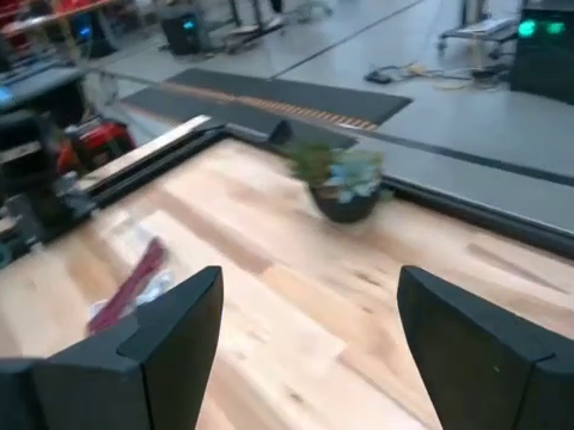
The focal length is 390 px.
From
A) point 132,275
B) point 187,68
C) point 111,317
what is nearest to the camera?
point 111,317

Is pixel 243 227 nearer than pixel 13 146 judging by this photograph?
No

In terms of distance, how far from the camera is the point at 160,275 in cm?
53.7

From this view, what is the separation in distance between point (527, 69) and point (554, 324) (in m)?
2.727

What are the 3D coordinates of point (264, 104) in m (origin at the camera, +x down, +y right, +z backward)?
(-0.967, -0.198, -3.368)

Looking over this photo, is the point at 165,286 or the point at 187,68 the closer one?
the point at 165,286

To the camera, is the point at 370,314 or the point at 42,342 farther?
the point at 42,342

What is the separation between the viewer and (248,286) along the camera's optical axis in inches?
19.16

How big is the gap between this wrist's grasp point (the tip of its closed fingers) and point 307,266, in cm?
38.7

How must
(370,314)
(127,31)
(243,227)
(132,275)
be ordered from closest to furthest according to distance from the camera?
(370,314)
(132,275)
(243,227)
(127,31)

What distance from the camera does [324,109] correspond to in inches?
119.67

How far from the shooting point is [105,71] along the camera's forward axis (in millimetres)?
5659

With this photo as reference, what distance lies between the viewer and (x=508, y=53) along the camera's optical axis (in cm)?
305.7

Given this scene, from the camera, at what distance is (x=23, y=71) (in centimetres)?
114.7

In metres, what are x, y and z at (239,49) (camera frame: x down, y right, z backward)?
(-2.218, -0.639, -5.129)

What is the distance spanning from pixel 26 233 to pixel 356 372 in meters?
0.598

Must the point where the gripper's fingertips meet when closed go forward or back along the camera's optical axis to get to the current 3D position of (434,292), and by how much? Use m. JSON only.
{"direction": "back", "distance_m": 0.023}

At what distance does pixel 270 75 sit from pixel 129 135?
1808 mm

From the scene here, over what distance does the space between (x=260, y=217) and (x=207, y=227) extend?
3.38 inches

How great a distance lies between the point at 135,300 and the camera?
49.0cm

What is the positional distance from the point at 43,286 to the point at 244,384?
1.257 feet

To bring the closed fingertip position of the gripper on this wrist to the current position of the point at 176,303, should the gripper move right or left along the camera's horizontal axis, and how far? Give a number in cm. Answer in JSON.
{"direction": "left", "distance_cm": 3.0}

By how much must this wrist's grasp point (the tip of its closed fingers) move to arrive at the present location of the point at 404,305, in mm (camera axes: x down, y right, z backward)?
(6, 25, 5)

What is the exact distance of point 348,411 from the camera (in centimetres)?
34.0

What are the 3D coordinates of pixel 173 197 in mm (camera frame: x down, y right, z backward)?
(-32, -208, -699)

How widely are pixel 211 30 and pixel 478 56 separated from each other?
11.744ft

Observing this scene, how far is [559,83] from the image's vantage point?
2.383 m
